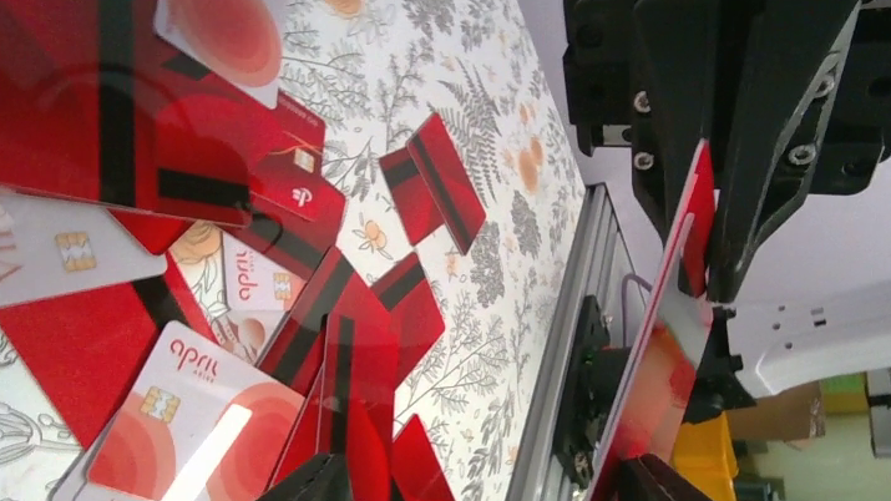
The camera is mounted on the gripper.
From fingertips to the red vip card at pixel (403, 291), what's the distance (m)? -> ~0.214m.
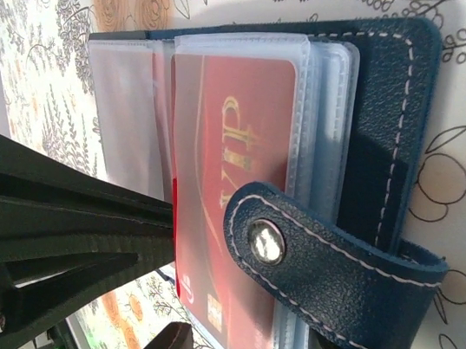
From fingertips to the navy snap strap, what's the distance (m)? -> ~0.039m.
